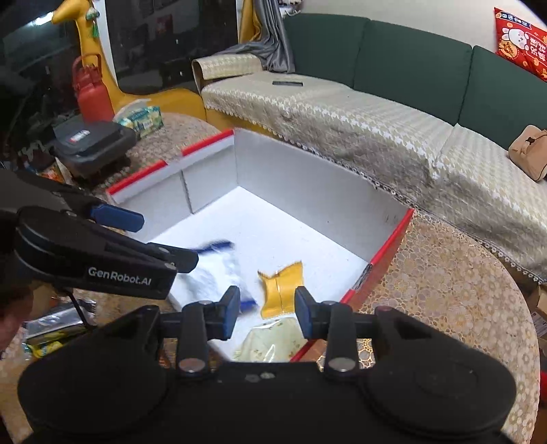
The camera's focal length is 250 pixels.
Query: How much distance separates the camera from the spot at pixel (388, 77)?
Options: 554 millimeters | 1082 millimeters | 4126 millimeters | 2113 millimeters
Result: 1082 millimeters
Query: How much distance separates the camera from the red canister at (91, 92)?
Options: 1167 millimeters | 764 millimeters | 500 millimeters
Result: 500 millimeters
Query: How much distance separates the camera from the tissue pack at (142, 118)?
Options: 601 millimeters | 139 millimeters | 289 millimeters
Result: 601 millimeters
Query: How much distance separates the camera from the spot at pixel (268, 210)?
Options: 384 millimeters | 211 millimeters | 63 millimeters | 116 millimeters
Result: 384 millimeters
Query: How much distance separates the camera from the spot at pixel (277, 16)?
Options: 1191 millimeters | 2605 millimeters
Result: 1191 millimeters
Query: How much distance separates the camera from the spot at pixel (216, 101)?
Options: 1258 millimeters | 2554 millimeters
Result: 1258 millimeters
